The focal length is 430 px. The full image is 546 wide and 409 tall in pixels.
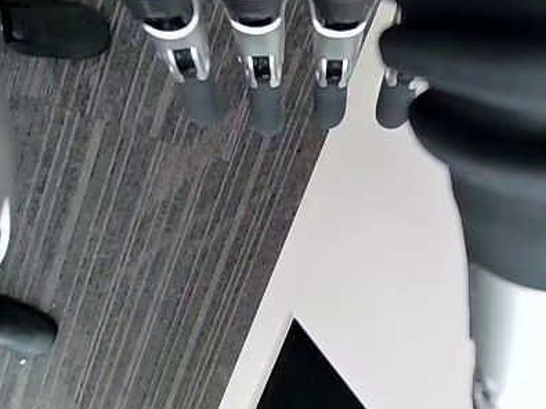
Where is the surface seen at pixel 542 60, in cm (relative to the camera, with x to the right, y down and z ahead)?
(2.7, -1.5, 4.0)

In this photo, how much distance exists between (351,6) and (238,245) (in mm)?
634

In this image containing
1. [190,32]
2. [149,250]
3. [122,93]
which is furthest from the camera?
[149,250]

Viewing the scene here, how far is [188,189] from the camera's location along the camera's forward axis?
26.66 inches

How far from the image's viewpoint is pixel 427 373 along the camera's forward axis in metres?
0.403

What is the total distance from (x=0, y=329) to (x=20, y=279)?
0.240 ft

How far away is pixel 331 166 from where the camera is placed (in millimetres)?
691

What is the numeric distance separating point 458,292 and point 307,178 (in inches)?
14.91

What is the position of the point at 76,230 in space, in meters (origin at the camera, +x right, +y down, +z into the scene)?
(-0.275, 0.036, 0.649)

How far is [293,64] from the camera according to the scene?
0.668 m

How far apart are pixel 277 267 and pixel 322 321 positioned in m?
0.188

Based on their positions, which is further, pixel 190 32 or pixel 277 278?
pixel 277 278

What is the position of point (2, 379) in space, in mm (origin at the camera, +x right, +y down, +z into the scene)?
(-398, 260, 689)

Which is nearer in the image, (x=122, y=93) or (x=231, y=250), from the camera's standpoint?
(x=122, y=93)

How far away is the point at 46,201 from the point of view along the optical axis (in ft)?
2.057

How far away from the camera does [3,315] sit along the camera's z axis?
645mm

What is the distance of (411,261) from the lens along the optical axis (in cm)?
46.6

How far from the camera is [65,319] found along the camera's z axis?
0.686 m

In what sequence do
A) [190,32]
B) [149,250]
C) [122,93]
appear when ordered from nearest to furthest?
[190,32], [122,93], [149,250]

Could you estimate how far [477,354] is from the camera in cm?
5.9

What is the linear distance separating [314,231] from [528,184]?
0.637 m

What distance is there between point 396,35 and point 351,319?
51.2cm

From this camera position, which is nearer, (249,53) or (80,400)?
(249,53)
